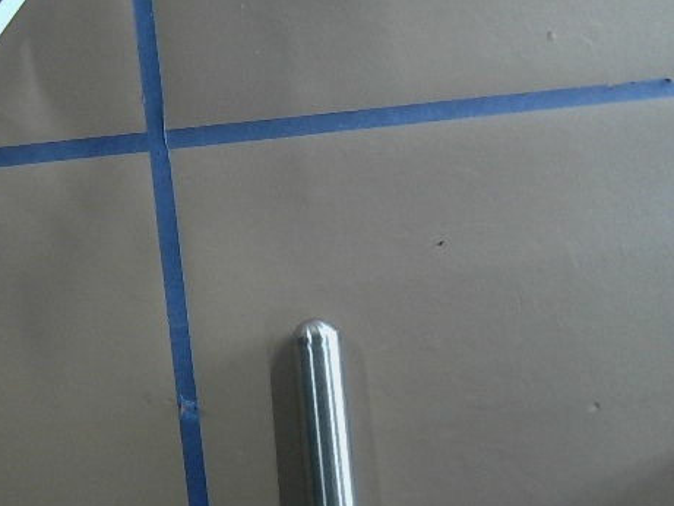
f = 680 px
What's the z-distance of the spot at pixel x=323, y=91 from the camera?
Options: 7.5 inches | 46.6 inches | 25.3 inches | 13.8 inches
13.8 inches
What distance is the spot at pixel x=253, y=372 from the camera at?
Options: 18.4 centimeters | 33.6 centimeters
33.6 centimeters
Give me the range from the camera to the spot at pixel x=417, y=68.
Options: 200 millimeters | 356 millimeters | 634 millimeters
356 millimeters
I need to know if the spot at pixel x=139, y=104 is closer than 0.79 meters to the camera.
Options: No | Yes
Yes
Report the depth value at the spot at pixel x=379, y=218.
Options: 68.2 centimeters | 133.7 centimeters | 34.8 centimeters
34.8 centimeters
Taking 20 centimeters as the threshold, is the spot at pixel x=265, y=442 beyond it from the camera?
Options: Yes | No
Yes
